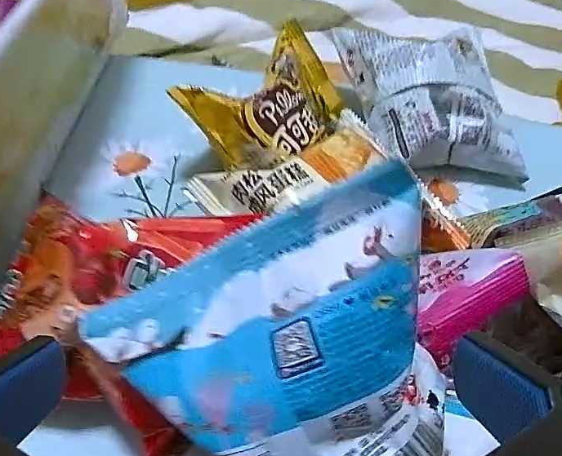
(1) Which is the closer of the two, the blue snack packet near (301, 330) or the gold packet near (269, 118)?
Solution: The blue snack packet
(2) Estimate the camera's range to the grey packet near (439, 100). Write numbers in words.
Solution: Thirty-four centimetres
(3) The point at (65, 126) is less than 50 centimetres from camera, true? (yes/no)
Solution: Yes
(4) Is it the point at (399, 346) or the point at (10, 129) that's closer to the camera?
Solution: The point at (399, 346)
